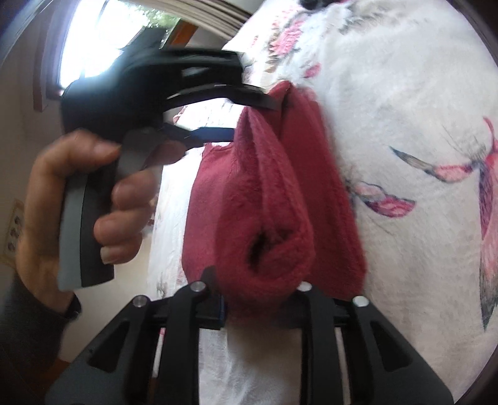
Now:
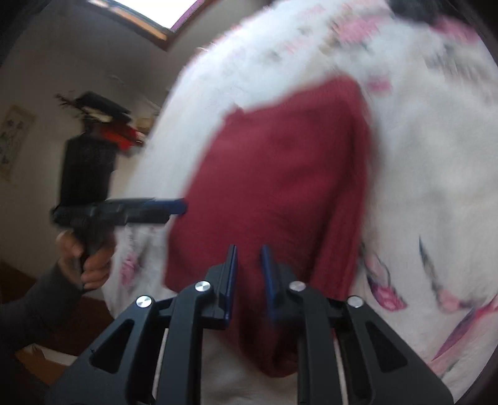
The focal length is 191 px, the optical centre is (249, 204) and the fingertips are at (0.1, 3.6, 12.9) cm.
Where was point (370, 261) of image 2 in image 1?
[360, 189]
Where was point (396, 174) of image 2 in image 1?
[347, 116]
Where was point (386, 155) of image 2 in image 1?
[333, 110]
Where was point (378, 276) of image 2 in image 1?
[373, 196]
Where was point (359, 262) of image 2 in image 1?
[351, 196]
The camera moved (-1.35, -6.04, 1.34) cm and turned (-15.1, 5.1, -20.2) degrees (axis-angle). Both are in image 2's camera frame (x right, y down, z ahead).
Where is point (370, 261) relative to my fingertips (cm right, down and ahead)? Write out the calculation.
In image 1: (360, 189)
Lens distortion: too large to triangulate
Depth by eye: about 11.9 cm
Right of the camera: about 9.1 cm
Down from the camera: about 4.3 cm
From the fingertips = (right, down, depth) - fingertips = (9.1, 4.3, 11.9) - (0.1, 3.6, 12.9) = (9.0, 0.7, -1.0) cm
Between the fingers? no
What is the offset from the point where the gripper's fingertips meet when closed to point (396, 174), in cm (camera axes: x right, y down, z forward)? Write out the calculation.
In image 1: (347, 116)
Lens distortion: noticeable, but triangulation still works here
With the camera's turn undone = (347, 116) rotated by (15.1, -5.1, 20.2) degrees = (374, 96)
Shift in y = 96 - 174 = -78 px
Pixels from centre = 96 - 204 = -108 px
Depth = (focal length * move down - pixels from centre * move ahead) / shift = (191 * (-6.04) - (-108) * 1.34) / (-78) = (-1153.64 - (-144.72)) / (-78) = -1008.92 / (-78) = 12.9 cm
Right of the camera: about 12.8 cm
Down from the camera: about -2.6 cm
From the fingertips = (right, down, depth) - fingertips = (12.8, -2.6, 12.9) - (0.1, 3.6, 12.9) = (12.7, -6.2, 0.0) cm
Between the fingers? no
